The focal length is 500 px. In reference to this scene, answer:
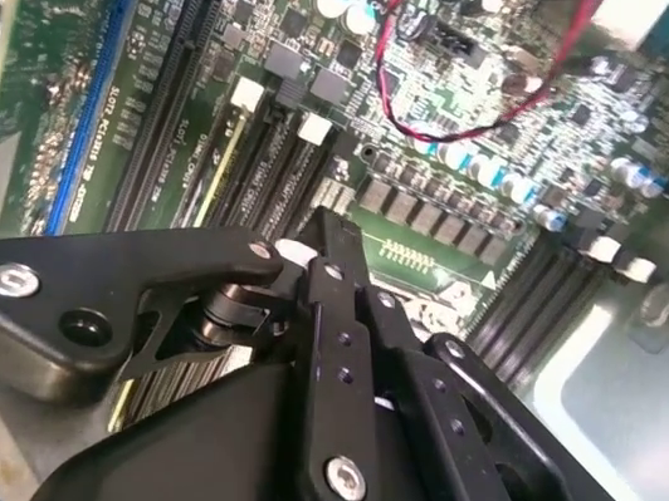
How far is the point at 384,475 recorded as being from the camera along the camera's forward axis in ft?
0.245

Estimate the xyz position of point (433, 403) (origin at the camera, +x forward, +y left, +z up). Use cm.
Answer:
(8.6, -1.7, -2.7)

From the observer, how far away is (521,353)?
0.215 meters

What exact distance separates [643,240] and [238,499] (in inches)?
7.88

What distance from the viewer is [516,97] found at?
16.6 cm

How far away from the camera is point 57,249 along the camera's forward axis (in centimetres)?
7.5

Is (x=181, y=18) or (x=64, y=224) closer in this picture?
(x=181, y=18)

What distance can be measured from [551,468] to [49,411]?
0.279 feet

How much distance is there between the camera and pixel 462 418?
86 millimetres

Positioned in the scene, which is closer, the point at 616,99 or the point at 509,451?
the point at 509,451

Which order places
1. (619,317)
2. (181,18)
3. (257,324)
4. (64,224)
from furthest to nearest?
(619,317), (64,224), (181,18), (257,324)

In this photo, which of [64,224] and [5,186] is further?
[64,224]

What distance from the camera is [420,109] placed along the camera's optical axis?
16.1 cm

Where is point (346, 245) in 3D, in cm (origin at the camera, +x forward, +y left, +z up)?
(13.9, -0.3, 0.1)

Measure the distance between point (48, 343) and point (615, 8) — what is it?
147mm

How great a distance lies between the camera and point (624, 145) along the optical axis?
18.2 cm

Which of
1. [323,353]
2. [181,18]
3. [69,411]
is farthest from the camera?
[181,18]

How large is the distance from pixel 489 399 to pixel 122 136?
4.84 inches

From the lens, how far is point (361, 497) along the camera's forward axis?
0.062 meters

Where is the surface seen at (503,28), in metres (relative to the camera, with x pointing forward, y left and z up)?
(0.154, -0.052, 0.068)

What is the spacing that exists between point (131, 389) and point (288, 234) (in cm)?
8.3

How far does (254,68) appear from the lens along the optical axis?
0.144m

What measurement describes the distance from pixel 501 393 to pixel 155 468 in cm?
7.7
